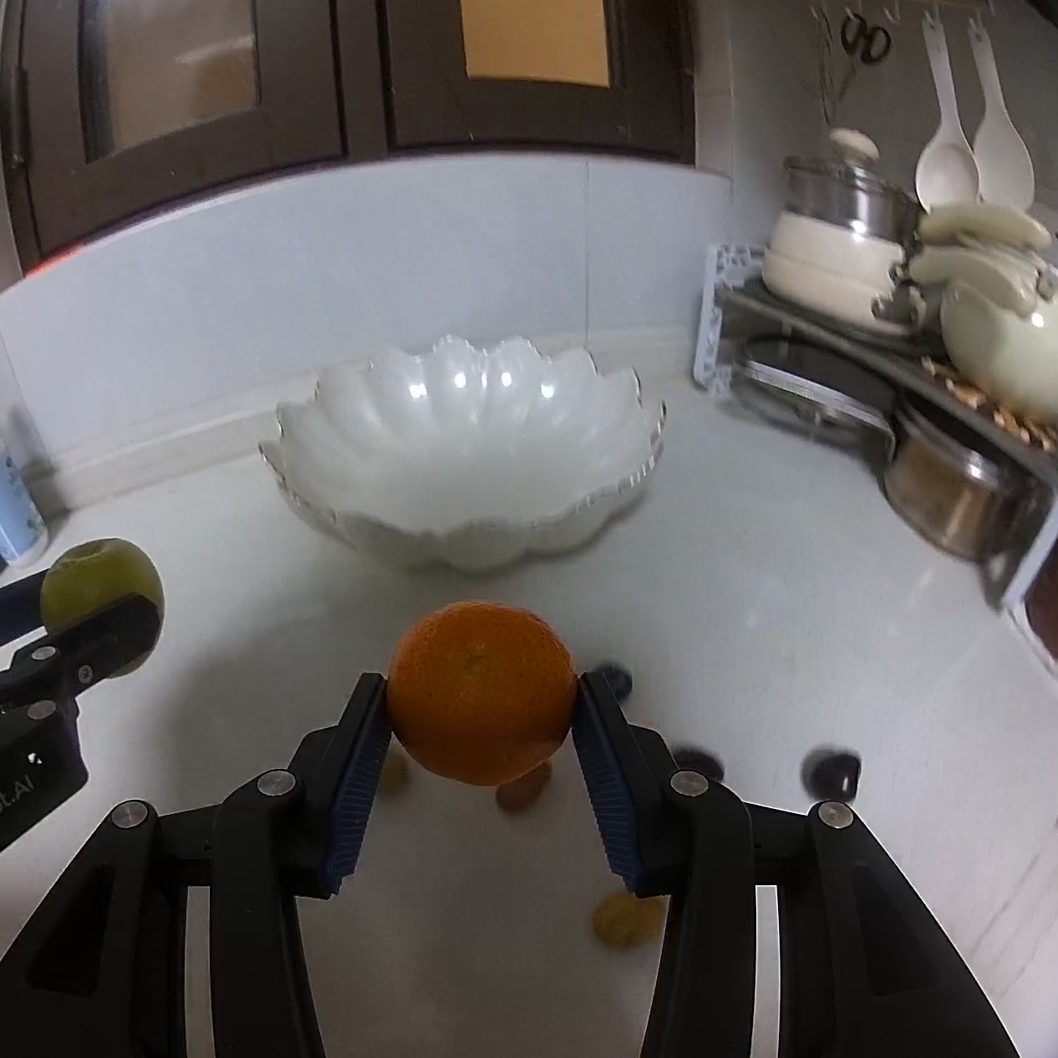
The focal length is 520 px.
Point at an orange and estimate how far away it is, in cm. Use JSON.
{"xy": [480, 689], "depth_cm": 10.1}
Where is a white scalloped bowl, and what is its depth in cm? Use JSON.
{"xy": [466, 456], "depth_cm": 41.6}
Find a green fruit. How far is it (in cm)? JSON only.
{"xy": [95, 572], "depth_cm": 12.8}
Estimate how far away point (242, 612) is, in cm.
30.6
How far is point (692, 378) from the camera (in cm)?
55.1
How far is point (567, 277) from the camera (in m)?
0.460
